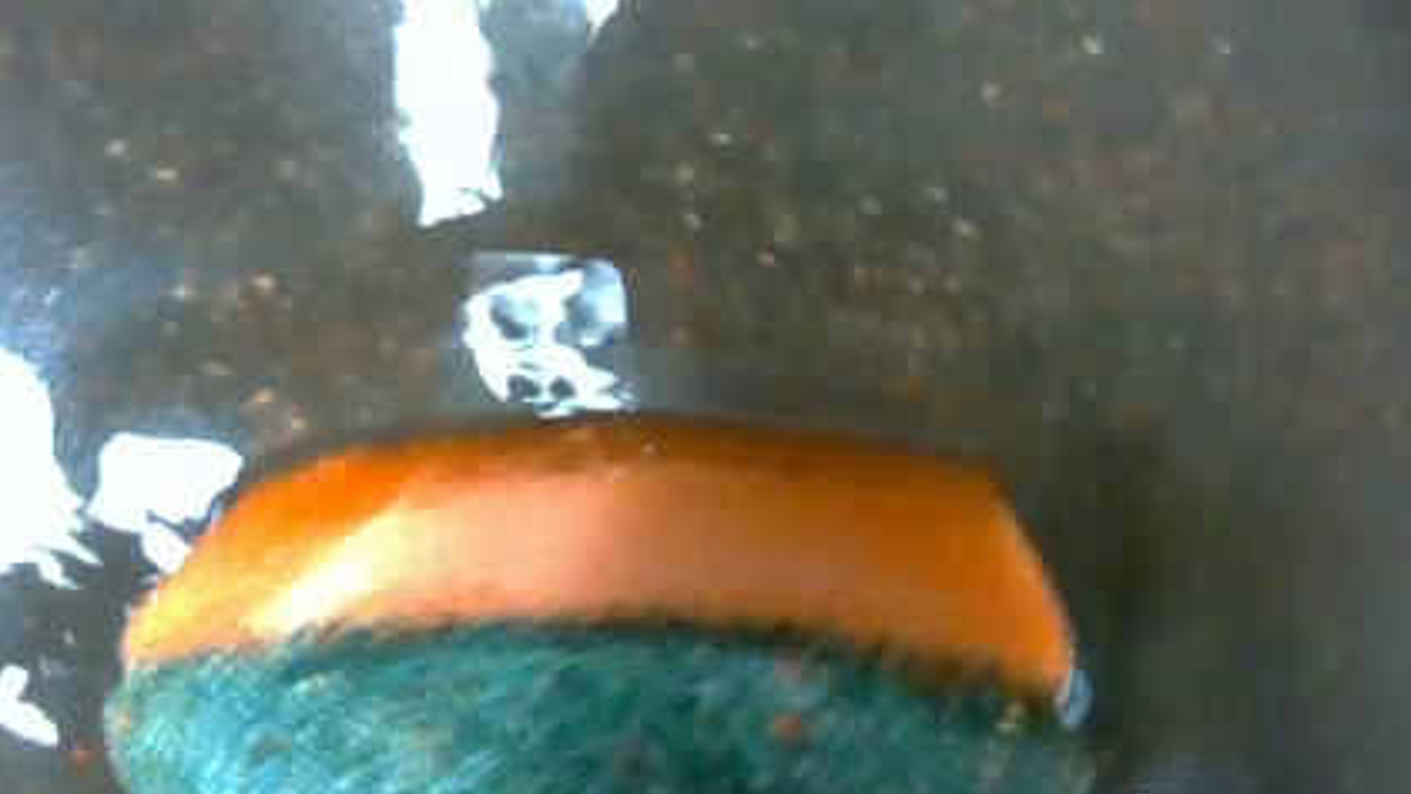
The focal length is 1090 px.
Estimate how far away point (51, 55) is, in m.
0.07
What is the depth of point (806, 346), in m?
0.08
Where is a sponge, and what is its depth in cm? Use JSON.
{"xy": [601, 765], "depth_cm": 6.8}
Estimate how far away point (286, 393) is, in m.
0.08
